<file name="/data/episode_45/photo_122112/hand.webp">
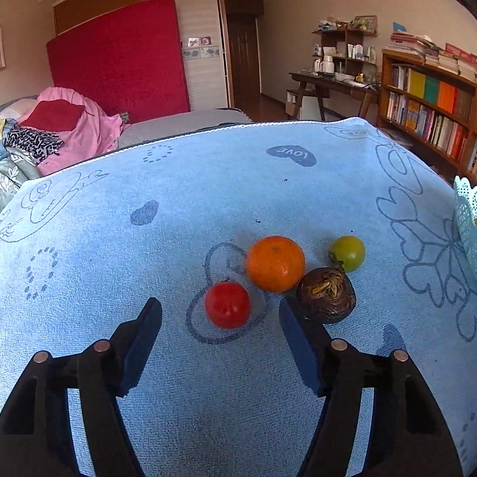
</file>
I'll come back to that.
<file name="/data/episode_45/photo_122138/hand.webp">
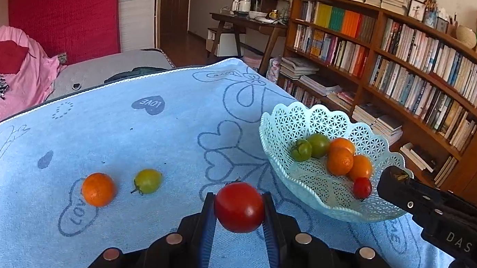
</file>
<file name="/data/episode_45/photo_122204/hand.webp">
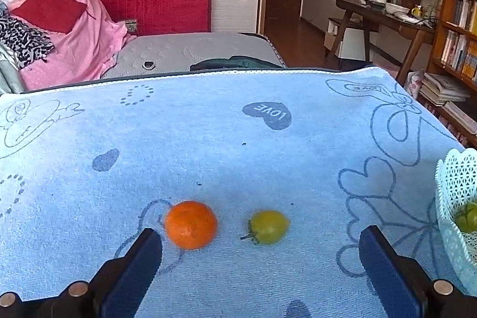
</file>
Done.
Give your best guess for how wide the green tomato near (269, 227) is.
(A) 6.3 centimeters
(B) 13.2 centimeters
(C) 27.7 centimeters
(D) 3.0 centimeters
(D) 3.0 centimeters
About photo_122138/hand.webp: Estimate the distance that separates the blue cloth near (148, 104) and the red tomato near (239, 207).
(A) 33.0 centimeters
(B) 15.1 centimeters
(A) 33.0 centimeters
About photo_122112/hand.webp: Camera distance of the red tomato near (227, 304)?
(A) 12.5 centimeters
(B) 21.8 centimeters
(A) 12.5 centimeters
